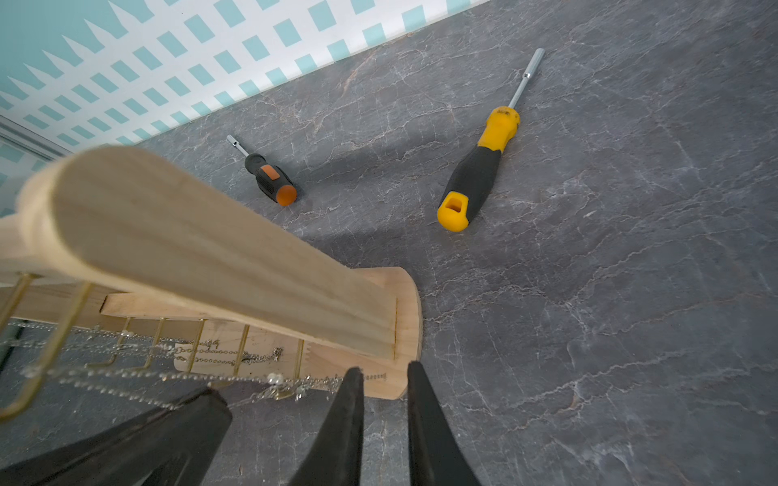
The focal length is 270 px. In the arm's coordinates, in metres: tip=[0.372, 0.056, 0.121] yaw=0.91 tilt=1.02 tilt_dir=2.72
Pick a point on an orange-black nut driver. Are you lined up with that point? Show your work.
Orange-black nut driver: at (274, 183)
Where the gripper would land if lowered vertically: (444, 394)
Offset right in the picture ≈ -0.159 m
Offset up in the picture ≈ 0.189 m
Picture right, in the arm's axes = (cos(yaw), sin(yaw)) = (cos(0.91), sin(0.91)) = (0.614, 0.790)
Picture up, in the arm's axes = (-sin(yaw), cos(yaw)) = (-0.790, 0.614)
Move = offset right · picture right + offset up · picture up = -0.159 · (0.614, 0.790) + 0.189 · (-0.790, 0.614) = (-0.247, -0.010) m
Target = tip + move = (0.372, 0.056) + (-0.247, -0.010) = (0.125, 0.046) m
Length of the move = √((-0.247)² + (-0.010)²) = 0.247 m
Lined up (within 0.02 m)? 0.247 ≥ 0.02, so no
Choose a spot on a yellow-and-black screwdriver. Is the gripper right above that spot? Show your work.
Yellow-and-black screwdriver: at (471, 181)
Where the gripper would land if lowered vertically: (444, 394)
Offset right in the picture ≈ 0.042 m
Offset up in the picture ≈ 0.137 m
Picture right, in the arm's axes = (cos(yaw), sin(yaw)) = (cos(0.91), sin(0.91)) = (0.614, 0.790)
Picture up, in the arm's axes = (-sin(yaw), cos(yaw)) = (-0.790, 0.614)
Move = offset right · picture right + offset up · picture up = 0.042 · (0.614, 0.790) + 0.137 · (-0.790, 0.614) = (-0.082, 0.117) m
Target = tip + move = (0.372, 0.056) + (-0.082, 0.117) = (0.290, 0.173) m
Length of the move = √((-0.082)² + 0.117²) = 0.143 m
Lined up (within 0.02 m)? 0.143 ≥ 0.02, so no
